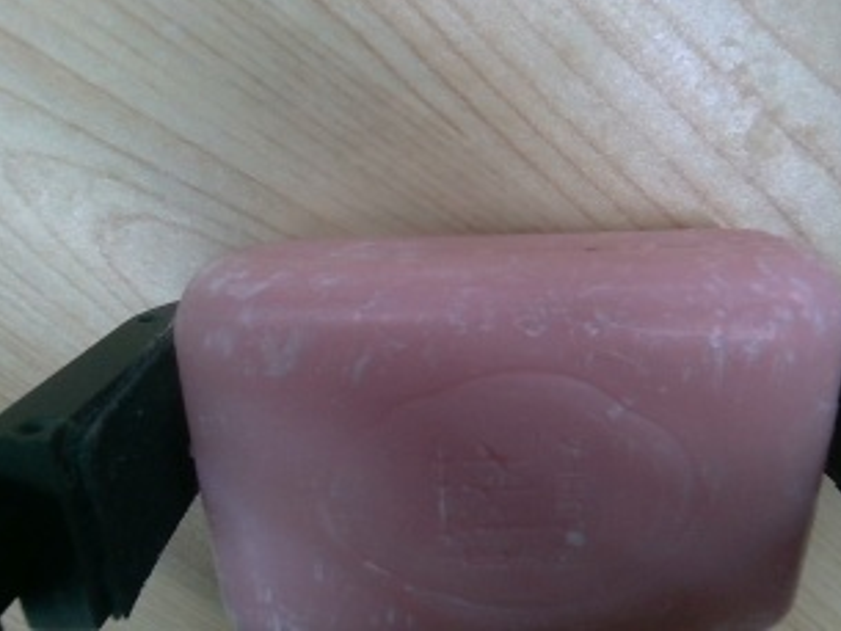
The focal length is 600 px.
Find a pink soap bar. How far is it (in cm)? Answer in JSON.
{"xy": [511, 417], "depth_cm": 6.2}
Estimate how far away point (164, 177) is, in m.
0.086
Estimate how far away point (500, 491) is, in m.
0.064
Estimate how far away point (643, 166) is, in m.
0.085
